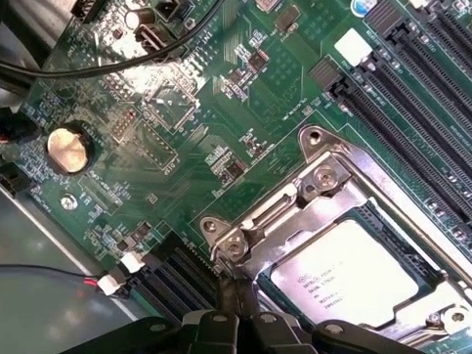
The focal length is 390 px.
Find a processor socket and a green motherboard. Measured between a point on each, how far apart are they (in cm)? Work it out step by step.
Processor socket: at (346, 278), depth ≈ 14.5 cm
Green motherboard: at (193, 131), depth ≈ 15.1 cm
Difference in the image plane ≈ 8.1 cm
Depth difference = 15.1 - 14.5 = 0.6 cm
Distance = sqrt(difference in the image plane^2 + depth difference^2) = sqrt(8.1^2 + 0.6^2) = 8.1 cm
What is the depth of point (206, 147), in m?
0.15
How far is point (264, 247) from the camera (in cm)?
15.2
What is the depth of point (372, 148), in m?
0.13
